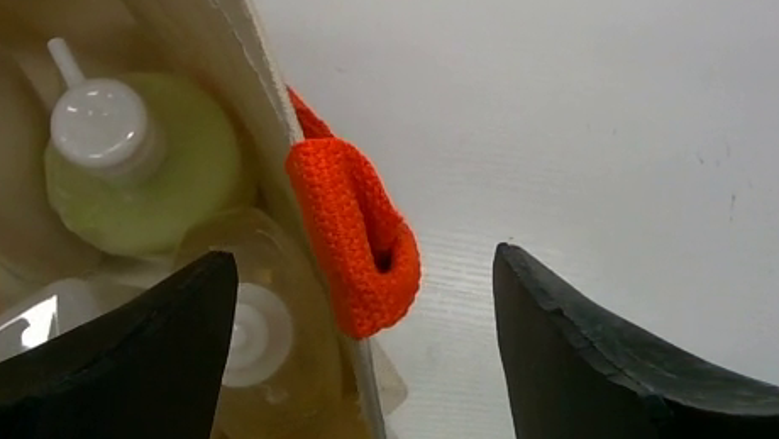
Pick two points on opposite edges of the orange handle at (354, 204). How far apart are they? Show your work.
Physical size: about 1.7 cm
Edge pixels: (305, 221), (386, 194)
Size in the image = sqrt((386 - 305)^2 + (221 - 194)^2) = 85 px
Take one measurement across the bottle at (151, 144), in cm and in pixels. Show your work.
Physical size: about 7.4 cm
Edge pixels: (148, 257), (153, 74)
Size in the image = sqrt((153 - 148)^2 + (257 - 74)^2) = 183 px
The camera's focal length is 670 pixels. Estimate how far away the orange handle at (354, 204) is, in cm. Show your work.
Depth = focal length * physical size / size in the image = 670 * 1.7 / 85 = 13.4 cm
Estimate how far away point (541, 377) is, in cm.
10.6
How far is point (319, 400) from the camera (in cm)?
21.9
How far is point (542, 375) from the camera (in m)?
0.106
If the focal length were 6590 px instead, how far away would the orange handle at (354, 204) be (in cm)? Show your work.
Depth = focal length * physical size / size in the image = 6590 * 1.7 / 85 = 131.8 cm
